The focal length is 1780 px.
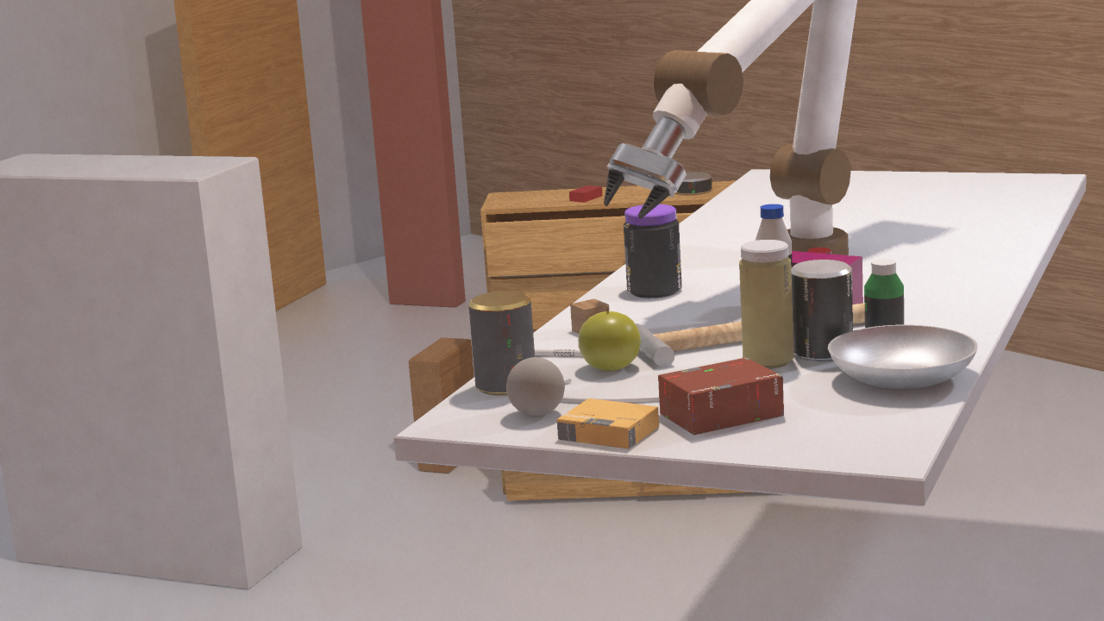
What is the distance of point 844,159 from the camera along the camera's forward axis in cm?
257.3

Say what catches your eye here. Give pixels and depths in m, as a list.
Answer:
- bottle (883, 295): 2.174 m
- can (499, 337): 2.078 m

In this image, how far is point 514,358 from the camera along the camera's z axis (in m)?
2.088

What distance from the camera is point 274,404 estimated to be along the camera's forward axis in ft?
11.936

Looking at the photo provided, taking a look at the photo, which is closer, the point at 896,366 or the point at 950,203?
the point at 896,366

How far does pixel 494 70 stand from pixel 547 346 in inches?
155.40

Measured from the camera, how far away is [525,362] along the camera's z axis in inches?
78.91

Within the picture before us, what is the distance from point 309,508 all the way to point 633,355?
1.986 m

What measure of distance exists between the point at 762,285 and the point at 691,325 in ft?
0.798

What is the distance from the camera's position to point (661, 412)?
1995 mm

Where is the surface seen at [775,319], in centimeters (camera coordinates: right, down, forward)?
(26.6, 1.1, 210.9)

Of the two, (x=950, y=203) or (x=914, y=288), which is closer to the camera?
(x=914, y=288)

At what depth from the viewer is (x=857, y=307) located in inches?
89.43

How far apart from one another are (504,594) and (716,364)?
1.577 m

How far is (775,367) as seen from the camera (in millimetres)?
2131

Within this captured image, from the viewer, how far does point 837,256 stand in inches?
91.86

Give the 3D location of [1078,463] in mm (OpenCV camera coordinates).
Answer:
(1167, 339, 3935)

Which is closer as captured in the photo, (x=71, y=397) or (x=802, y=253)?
(x=802, y=253)
